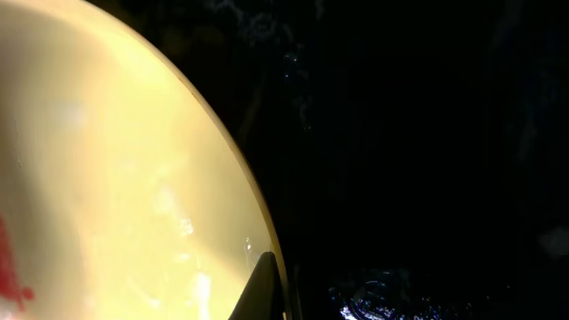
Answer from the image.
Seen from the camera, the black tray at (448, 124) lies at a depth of 82 millimetres.
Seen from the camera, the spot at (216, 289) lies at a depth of 101 millimetres.
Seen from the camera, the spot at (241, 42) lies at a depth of 92 millimetres.
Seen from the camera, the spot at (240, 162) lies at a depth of 91 millimetres.
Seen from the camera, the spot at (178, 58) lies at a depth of 91 millimetres.
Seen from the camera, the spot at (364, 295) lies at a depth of 95 millimetres.
